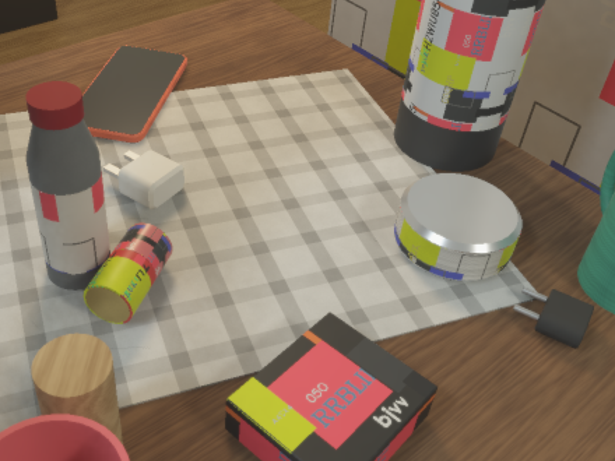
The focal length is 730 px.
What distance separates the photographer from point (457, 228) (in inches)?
19.72

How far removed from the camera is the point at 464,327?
484 mm

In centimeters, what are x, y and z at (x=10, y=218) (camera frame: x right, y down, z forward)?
(-21.2, -0.8, 51.5)

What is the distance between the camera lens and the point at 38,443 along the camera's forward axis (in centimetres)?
30.5

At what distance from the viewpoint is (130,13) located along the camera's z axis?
214.1 centimetres

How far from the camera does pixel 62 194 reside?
16.44 inches

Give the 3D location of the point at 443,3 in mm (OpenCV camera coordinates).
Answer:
(97, -163, 528)

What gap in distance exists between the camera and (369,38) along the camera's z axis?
0.925 metres

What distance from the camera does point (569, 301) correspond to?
48.5 cm

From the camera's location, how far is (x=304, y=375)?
404mm

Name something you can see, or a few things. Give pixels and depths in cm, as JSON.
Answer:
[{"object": "battery", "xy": [127, 274], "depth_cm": 44.3}, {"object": "phone", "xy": [130, 92], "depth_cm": 63.6}]
